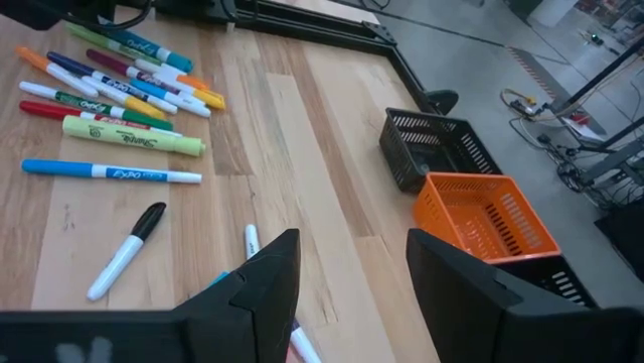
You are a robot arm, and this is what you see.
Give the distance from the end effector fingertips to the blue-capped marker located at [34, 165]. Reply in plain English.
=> Distance is 29.1 cm.
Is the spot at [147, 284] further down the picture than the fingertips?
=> Yes.
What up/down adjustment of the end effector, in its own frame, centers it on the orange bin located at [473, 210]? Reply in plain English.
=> Shift 13.7 cm down.
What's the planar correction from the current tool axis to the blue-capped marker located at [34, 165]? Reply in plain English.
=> It's 24.5 cm left and 2.4 cm down.
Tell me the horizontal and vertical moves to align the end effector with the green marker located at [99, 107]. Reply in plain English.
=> That's 23.3 cm left and 1.3 cm up.
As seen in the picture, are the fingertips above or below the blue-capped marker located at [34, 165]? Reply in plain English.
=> The fingertips appear below the blue-capped marker located at [34, 165] in the picture.
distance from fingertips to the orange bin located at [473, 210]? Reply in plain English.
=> I estimate 39.3 cm.
